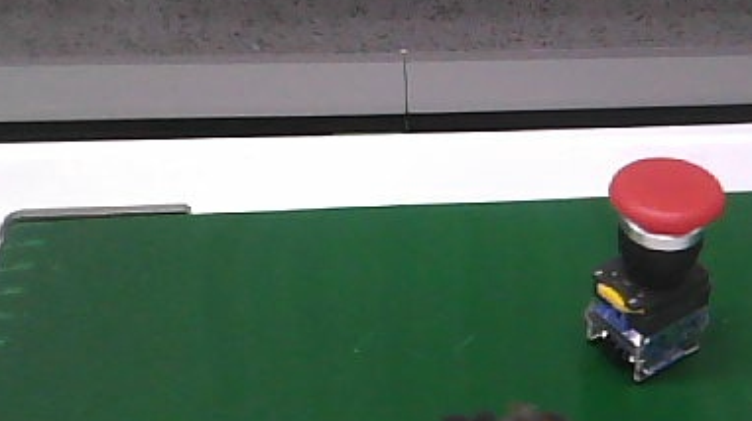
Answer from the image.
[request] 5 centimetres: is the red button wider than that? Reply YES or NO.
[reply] NO.
